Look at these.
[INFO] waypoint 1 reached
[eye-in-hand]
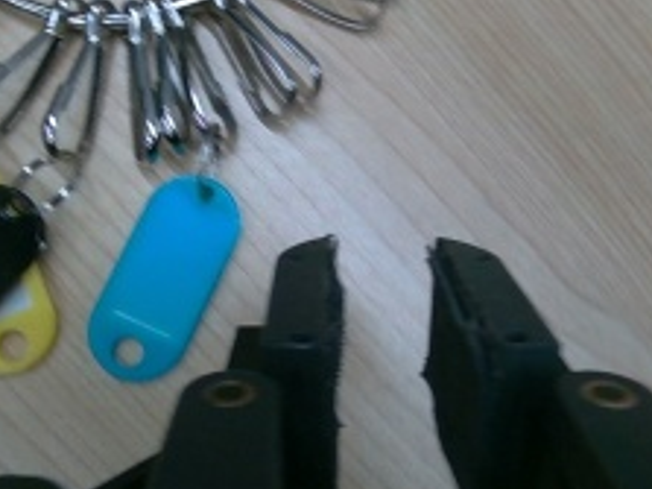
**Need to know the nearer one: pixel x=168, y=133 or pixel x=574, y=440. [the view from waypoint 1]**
pixel x=574, y=440

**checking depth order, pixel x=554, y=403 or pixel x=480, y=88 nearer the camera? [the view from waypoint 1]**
pixel x=554, y=403

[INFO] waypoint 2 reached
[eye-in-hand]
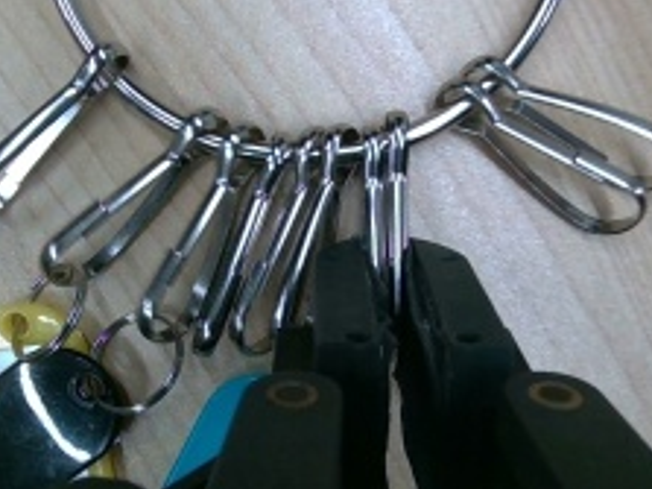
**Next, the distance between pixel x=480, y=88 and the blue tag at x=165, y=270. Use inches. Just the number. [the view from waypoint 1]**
3.5

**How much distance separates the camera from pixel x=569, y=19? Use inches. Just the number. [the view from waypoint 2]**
4.3

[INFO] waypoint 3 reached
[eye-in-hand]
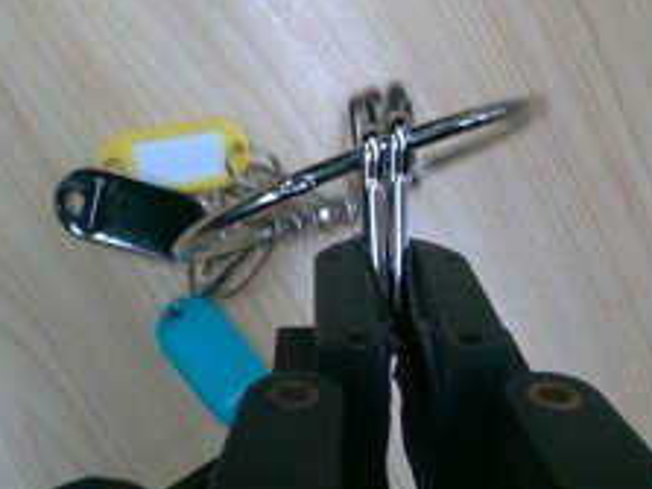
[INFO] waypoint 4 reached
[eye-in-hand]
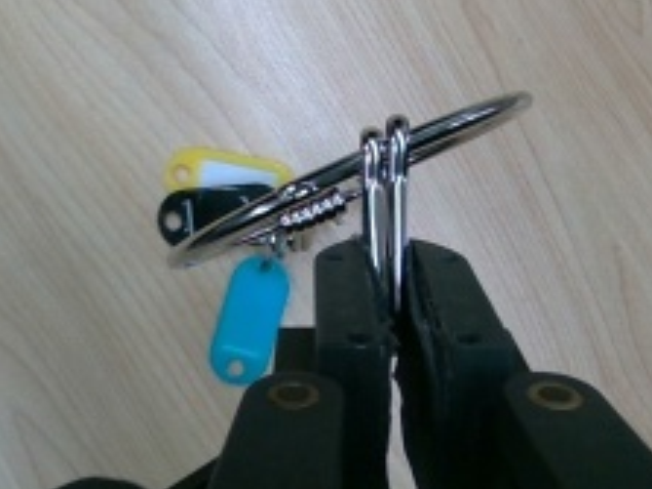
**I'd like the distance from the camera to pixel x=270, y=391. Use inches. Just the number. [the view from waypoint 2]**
2.8

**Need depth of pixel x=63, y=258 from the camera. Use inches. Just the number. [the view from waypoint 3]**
7.7

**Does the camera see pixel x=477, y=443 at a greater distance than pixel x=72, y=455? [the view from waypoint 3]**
No.

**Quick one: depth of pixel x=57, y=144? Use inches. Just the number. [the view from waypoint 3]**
7.7

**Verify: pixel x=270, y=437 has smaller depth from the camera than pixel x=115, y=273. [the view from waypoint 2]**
Yes.

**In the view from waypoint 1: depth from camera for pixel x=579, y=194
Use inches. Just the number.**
6.2

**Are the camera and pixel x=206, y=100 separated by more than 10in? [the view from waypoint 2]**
No.

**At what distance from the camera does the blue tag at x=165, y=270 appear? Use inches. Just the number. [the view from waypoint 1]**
5.5

